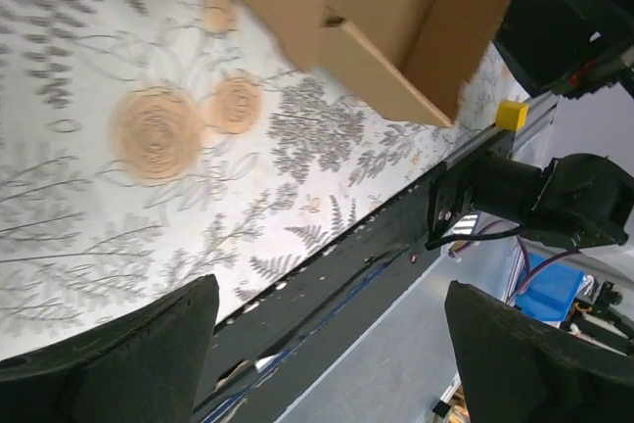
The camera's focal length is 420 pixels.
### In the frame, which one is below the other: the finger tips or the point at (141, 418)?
the point at (141, 418)

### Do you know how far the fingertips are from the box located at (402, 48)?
19 cm

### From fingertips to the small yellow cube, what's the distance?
41 cm

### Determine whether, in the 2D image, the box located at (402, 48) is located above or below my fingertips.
above

